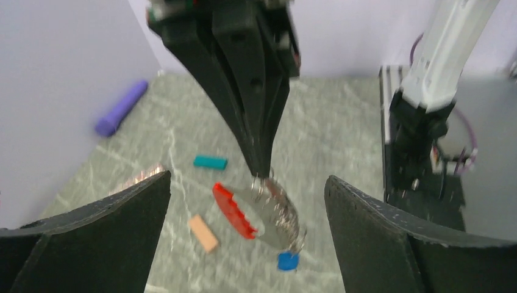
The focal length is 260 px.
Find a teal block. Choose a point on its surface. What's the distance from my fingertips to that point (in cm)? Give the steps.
Where the fingertips would meet: at (247, 179), depth ~ 14.9 cm
Teal block: at (210, 162), depth ~ 58.3 cm
Ahead = object depth - fingertip depth = 58.3 - 14.9 = 43.4 cm
Right of the fingertips ~ -9.8 cm
Down from the fingertips ~ 1.5 cm
Straight-line distance = sqrt(ahead**2 + right**2 + down**2) = sqrt(43.4**2 + (-9.8)**2 + 1.5**2) = 44.5 cm
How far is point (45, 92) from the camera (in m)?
0.58
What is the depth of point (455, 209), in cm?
43.9
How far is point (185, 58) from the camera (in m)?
0.14
